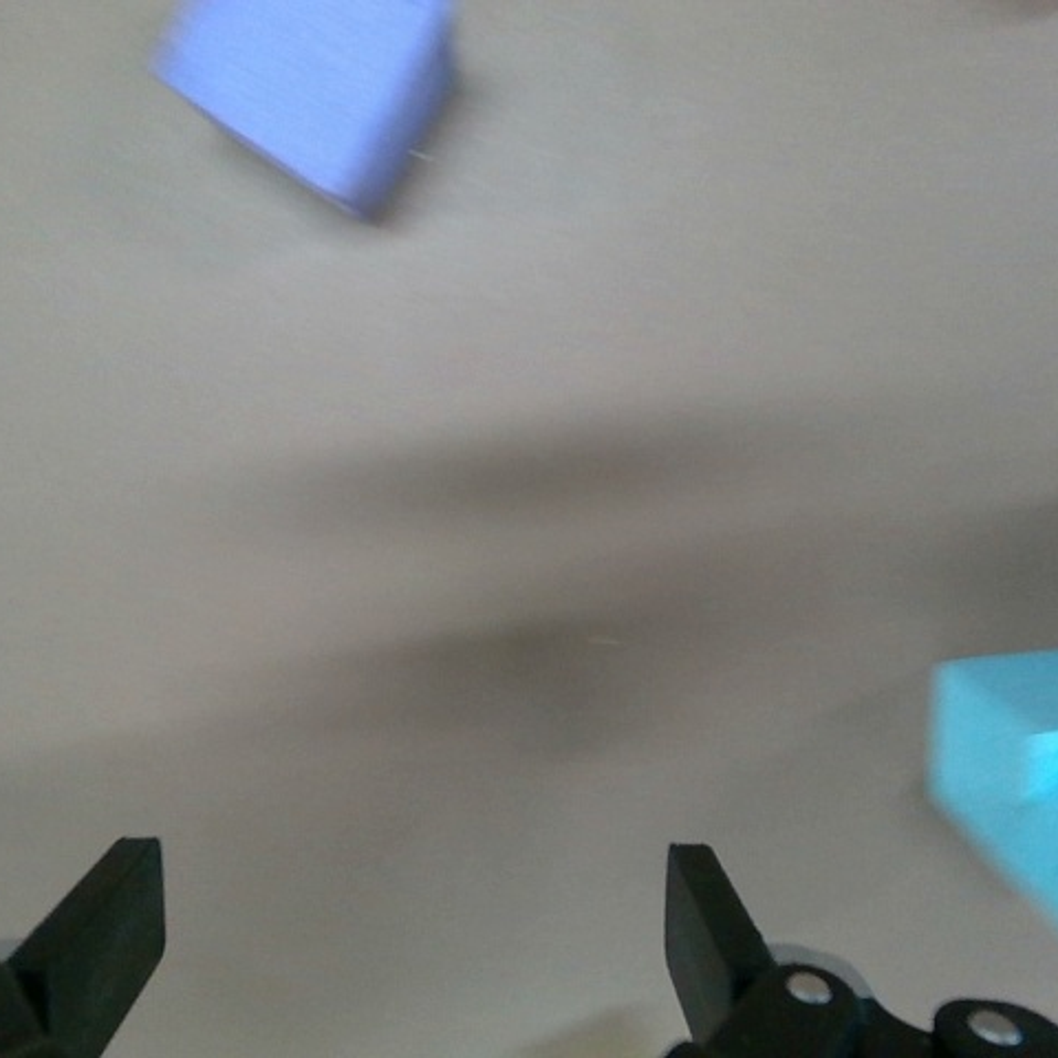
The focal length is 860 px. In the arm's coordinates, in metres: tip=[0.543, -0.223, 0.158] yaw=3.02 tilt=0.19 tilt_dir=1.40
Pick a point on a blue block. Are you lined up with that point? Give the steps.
Blue block: at (329, 87)
Going straight down, the gripper lands at: (448, 578)
Error right in the picture ≈ -0.027 m
Error up in the picture ≈ 0.160 m
Picture right, in the arm's axes = (cos(yaw), sin(yaw)) = (cos(3.02), sin(3.02)) = (-0.993, 0.121)
Picture up, in the arm's axes = (-sin(yaw), cos(yaw)) = (-0.121, -0.993)
Move = error right · picture right + error up · picture up = -0.027 · (-0.993, 0.121) + 0.160 · (-0.121, -0.993) = (0.007, -0.162) m
Goal = tip + move = (0.543, -0.223) + (0.007, -0.162) = (0.550, -0.385) m
Distance to move = √(0.007² + (-0.162)²) = 0.162 m
Lined up (within 0.02 m)? 0.162 ≥ 0.02, so no
